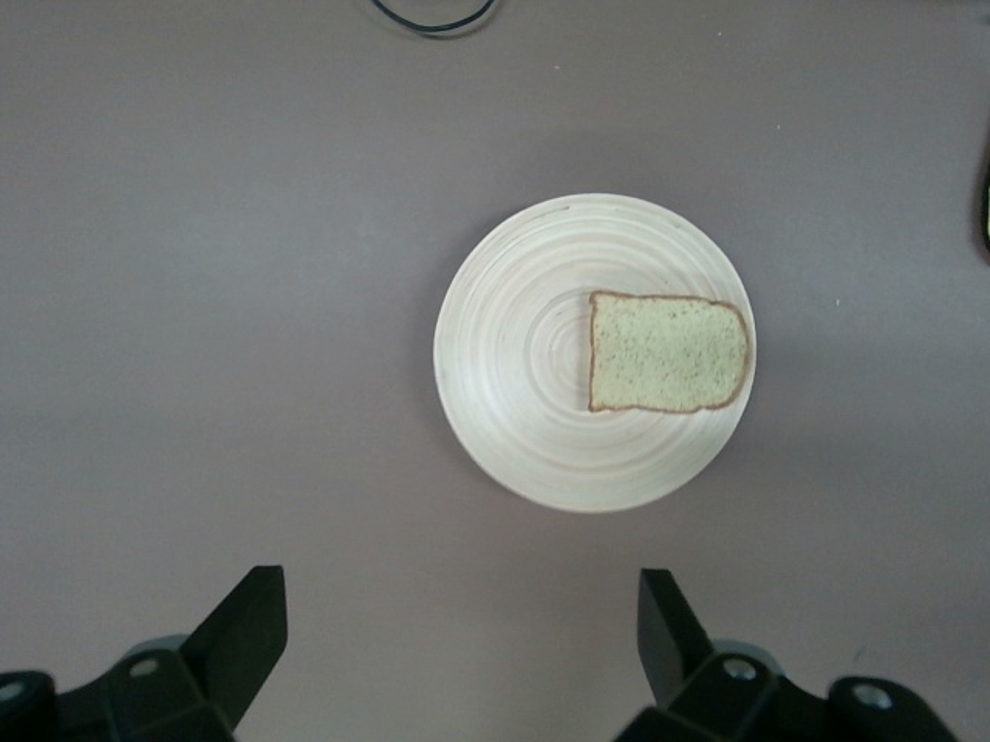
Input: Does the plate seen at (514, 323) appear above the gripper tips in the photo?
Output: Yes.
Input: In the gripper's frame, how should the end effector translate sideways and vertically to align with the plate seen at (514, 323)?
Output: 24 millimetres right, 77 millimetres up.
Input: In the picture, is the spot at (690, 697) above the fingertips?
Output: No.
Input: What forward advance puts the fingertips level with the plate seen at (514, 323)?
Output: ~430 millimetres.
